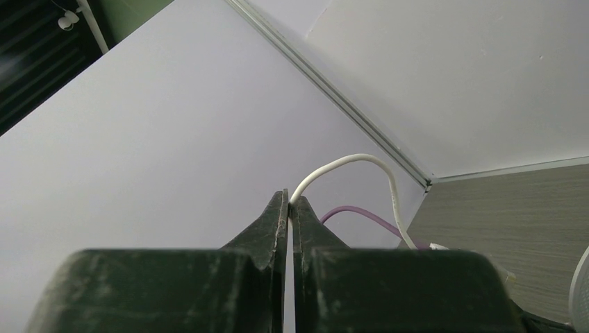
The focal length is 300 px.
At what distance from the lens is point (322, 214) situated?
34.65 inches

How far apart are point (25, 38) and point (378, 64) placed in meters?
2.296

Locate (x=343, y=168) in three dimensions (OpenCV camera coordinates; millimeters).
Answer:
(145, 4, 922)

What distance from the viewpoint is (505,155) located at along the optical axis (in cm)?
72.5

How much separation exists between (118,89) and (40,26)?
1.829 m

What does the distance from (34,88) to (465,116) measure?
2857mm

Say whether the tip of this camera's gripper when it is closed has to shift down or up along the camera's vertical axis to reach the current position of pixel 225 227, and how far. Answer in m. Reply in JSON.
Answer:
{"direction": "down", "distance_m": 0.140}

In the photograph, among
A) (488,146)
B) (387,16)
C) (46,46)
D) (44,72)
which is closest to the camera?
(387,16)

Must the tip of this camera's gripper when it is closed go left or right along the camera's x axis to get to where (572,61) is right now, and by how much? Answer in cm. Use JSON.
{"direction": "right", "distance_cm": 46.3}

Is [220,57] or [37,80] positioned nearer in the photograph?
[220,57]

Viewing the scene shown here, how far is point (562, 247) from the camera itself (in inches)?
19.99

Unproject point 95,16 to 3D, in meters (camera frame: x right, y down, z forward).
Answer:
(-1.382, -1.039, 2.045)

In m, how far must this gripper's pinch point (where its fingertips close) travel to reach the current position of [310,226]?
0.051

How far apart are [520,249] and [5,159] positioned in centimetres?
107.0

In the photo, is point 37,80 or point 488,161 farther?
point 37,80

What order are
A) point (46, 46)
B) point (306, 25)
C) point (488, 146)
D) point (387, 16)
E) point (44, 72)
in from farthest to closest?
point (44, 72) > point (46, 46) > point (306, 25) > point (488, 146) > point (387, 16)

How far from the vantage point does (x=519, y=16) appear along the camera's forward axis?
0.493 meters

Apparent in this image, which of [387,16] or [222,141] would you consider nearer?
[387,16]

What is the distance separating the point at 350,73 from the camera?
0.841m

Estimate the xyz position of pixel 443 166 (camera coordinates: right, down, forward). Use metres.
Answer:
(0.441, -0.005, 0.896)

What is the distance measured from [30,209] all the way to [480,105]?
3.334 ft

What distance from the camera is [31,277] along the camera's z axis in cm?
63.4

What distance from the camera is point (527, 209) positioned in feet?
1.999

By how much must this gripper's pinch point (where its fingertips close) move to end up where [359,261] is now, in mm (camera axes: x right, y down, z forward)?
(10, -6, -116)

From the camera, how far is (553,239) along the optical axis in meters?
0.526

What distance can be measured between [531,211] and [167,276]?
29.58 inches

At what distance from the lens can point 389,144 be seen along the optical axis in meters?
0.964
